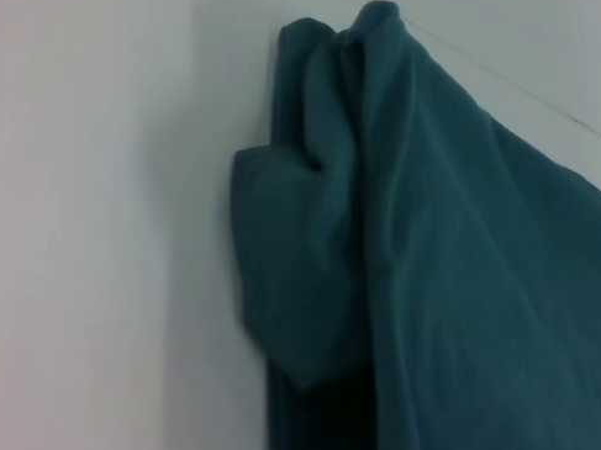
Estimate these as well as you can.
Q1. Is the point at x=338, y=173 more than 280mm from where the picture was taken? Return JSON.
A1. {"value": false}

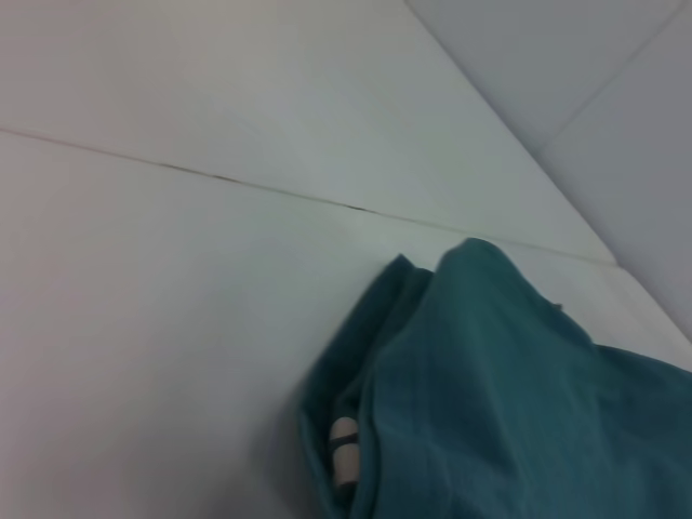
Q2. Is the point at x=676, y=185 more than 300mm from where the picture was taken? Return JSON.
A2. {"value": true}

